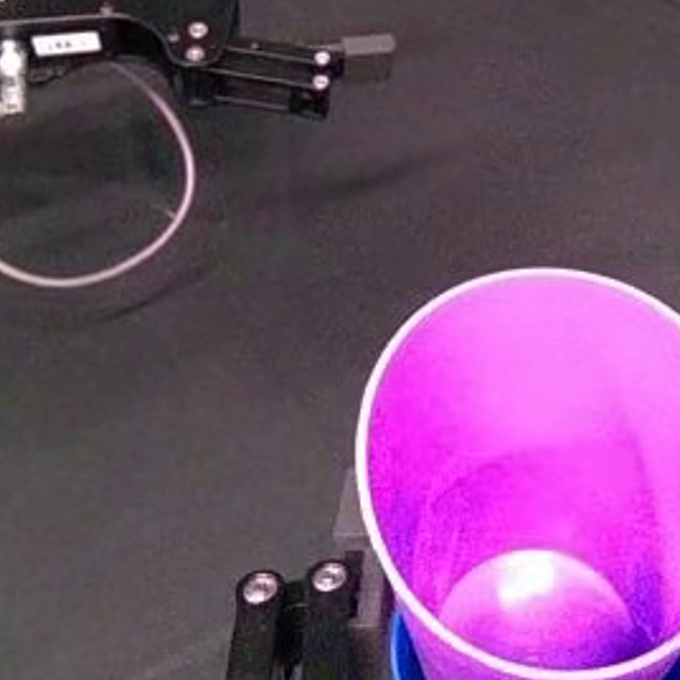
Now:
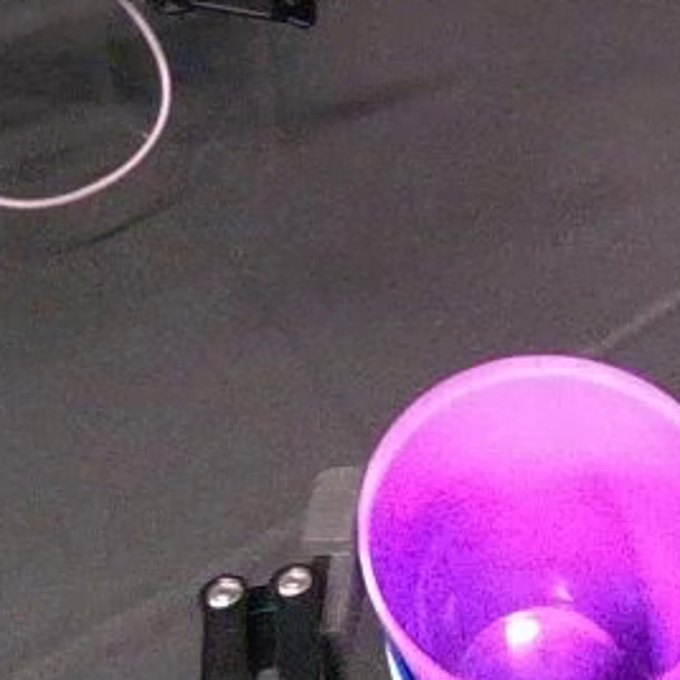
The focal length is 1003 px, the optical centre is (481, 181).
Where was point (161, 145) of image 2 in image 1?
[184, 224]
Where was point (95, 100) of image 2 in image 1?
[121, 177]
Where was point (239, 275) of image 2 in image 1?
[257, 345]
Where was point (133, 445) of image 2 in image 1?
[160, 508]
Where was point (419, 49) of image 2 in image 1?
[424, 127]
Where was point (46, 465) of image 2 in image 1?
[81, 527]
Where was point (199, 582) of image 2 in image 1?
[222, 636]
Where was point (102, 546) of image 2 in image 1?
[133, 603]
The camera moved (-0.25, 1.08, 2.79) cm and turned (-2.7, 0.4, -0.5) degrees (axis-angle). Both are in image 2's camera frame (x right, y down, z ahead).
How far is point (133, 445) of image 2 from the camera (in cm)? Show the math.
In image 1: (160, 508)
Lens distortion: small
Corrected for the turn = (160, 508) rotated by (2.7, -0.4, 0.5) degrees = (154, 454)
Shift in x = 154 - 133 = 21 px
Pixels from centre = 154 - 481 = -327 px
Depth = (focal length × move right - pixels from centre × move ahead) / shift = (1003 × (-0.25) - (-327) × 2.79) / 21 = (-250.75 - (-912.33)) / 21 = 661.58 / 21 = 31.5 cm
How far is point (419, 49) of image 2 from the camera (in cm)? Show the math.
In image 1: (424, 127)
Lens distortion: small
Corrected for the turn = (424, 127) rotated by (2.7, -0.4, 0.5) degrees = (417, 79)
Shift in y = 79 - 49 = 30 px
Pixels from centre = 79 - 181 = -102 px
Depth = (focal length × move down - pixels from centre × move ahead) / shift = (1003 × 1.08 - (-102) × 2.79) / 30 = (1083.24 - (-284.58)) / 30 = 1367.82 / 30 = 45.6 cm
